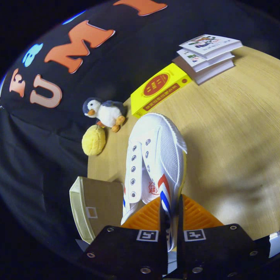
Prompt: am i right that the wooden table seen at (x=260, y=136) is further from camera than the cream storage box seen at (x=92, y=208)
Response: No.

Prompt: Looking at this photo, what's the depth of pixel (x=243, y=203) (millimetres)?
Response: ~153 millimetres.

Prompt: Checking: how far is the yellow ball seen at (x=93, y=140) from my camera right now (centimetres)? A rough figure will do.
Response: ~65 centimetres.

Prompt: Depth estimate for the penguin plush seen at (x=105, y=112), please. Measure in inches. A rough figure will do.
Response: ~23 inches.

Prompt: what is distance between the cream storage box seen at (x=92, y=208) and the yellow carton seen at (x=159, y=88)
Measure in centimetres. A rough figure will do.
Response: ~50 centimetres.

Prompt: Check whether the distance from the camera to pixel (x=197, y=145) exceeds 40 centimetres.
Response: No.

